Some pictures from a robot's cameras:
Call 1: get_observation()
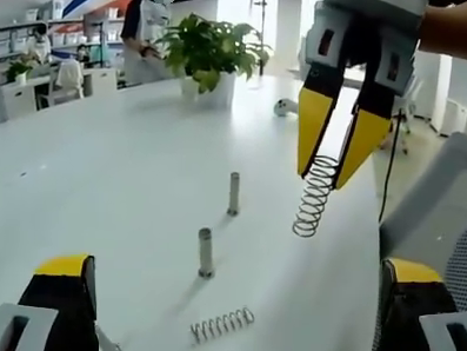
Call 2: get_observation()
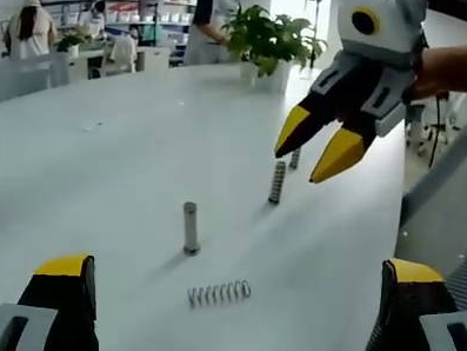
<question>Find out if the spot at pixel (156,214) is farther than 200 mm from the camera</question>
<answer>yes</answer>
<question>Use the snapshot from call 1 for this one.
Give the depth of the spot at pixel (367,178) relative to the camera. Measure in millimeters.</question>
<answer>418</answer>
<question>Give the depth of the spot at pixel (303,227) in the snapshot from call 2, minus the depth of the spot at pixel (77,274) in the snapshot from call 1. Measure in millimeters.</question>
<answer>201</answer>
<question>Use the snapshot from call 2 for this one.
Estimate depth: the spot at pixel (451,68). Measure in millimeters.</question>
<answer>172</answer>
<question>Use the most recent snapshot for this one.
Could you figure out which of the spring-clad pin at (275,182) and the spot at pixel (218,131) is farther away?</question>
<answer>spot at pixel (218,131)</answer>
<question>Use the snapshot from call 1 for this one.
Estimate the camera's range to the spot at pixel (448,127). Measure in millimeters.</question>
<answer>3103</answer>
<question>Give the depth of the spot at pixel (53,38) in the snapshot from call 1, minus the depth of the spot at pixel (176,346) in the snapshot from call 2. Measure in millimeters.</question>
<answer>3012</answer>
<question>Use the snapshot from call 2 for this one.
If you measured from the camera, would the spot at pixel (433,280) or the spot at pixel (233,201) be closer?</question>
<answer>spot at pixel (433,280)</answer>
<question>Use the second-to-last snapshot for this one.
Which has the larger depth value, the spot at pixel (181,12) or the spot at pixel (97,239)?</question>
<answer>spot at pixel (181,12)</answer>
